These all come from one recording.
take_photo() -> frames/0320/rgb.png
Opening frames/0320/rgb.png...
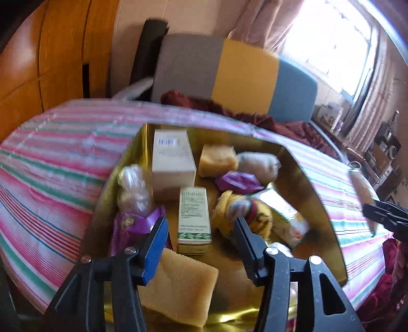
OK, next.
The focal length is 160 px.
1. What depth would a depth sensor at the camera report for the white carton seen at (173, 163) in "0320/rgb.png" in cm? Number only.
17.8
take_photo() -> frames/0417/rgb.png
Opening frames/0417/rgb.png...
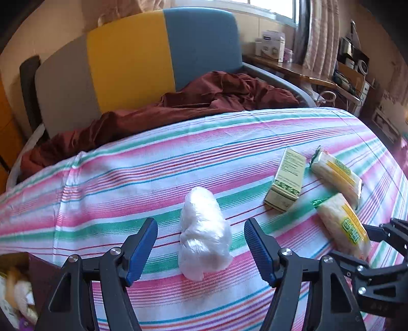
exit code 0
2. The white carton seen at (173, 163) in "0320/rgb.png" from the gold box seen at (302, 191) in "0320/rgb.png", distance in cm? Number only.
20.7
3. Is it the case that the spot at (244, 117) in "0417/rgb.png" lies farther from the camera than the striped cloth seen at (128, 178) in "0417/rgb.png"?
yes
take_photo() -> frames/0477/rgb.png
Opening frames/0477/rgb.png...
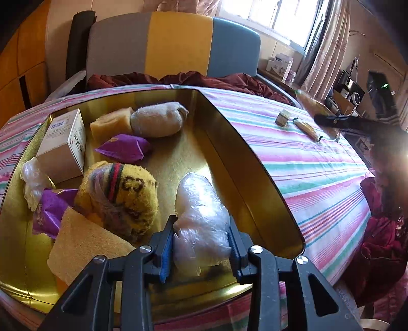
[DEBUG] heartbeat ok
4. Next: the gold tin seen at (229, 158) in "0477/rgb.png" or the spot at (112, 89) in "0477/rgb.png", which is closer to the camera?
gold tin seen at (229, 158) in "0477/rgb.png"
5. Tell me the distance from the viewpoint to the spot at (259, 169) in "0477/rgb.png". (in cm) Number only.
13.8
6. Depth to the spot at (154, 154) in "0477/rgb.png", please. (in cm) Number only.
19.5
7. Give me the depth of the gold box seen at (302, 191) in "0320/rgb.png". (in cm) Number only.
21.9
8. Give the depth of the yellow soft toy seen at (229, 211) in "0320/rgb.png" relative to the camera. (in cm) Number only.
14.7
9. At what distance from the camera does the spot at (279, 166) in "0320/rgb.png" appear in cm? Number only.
24.5
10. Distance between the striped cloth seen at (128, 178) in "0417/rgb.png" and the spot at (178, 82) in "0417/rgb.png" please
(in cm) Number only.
62.9
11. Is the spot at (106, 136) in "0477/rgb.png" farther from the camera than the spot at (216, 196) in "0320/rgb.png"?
no
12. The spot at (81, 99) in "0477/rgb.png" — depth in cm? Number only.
28.6
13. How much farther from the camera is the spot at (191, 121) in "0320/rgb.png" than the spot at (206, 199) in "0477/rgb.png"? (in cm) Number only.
28.8
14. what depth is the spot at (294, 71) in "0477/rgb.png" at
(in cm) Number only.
119.2
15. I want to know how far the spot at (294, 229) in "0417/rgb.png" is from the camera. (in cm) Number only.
13.5
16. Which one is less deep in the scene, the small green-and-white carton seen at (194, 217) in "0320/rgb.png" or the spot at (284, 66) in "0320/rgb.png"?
small green-and-white carton seen at (194, 217) in "0320/rgb.png"
